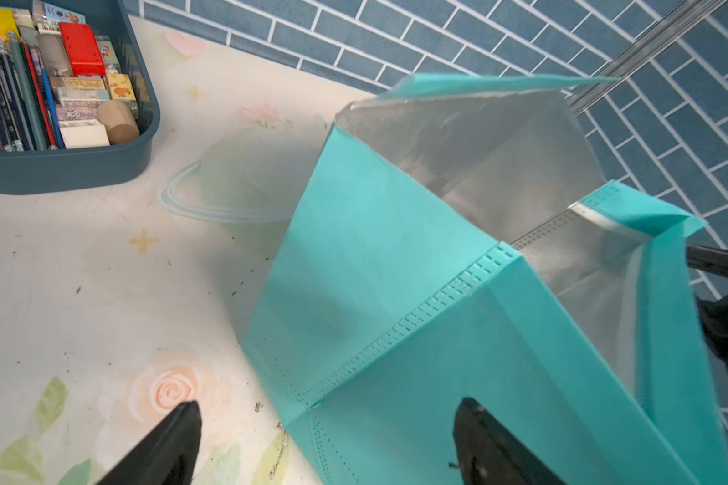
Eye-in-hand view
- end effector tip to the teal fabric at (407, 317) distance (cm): 4.9
